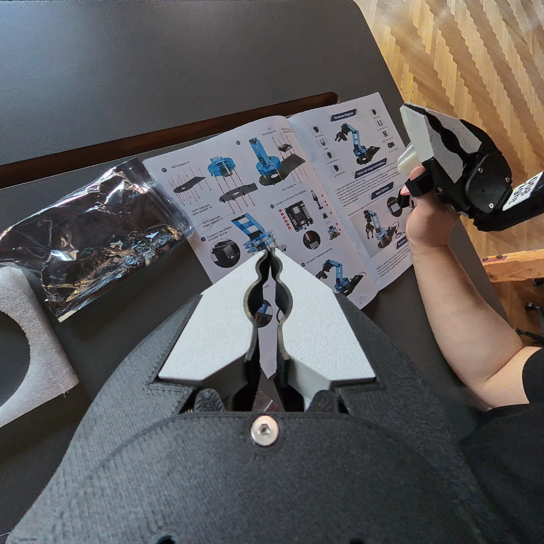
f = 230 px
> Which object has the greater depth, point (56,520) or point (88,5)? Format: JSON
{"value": "point (88,5)"}
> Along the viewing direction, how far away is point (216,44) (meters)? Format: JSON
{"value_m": 0.30}
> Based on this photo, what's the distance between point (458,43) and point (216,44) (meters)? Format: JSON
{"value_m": 3.96}
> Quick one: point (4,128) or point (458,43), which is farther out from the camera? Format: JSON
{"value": "point (458,43)"}
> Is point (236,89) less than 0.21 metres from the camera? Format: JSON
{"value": false}
